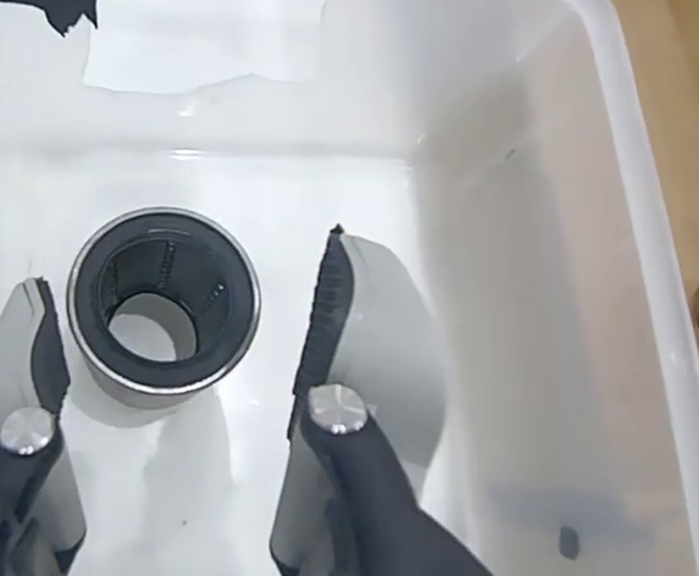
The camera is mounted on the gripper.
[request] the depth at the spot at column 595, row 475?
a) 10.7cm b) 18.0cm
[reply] b) 18.0cm
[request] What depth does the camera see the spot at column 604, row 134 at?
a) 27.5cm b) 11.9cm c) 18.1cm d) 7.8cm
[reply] c) 18.1cm
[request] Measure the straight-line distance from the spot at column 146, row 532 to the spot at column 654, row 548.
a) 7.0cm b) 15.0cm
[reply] b) 15.0cm
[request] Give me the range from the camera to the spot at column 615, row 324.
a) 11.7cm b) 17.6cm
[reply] b) 17.6cm
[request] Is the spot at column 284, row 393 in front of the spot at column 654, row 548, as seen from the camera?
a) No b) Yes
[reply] a) No
